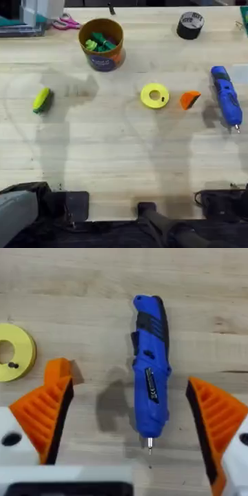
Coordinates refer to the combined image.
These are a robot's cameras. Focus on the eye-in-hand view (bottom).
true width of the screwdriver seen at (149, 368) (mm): 53
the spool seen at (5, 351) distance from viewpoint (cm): 39.3
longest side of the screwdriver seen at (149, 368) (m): 0.202
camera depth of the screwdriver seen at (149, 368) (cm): 34.8
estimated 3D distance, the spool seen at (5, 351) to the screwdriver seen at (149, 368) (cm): 22.6
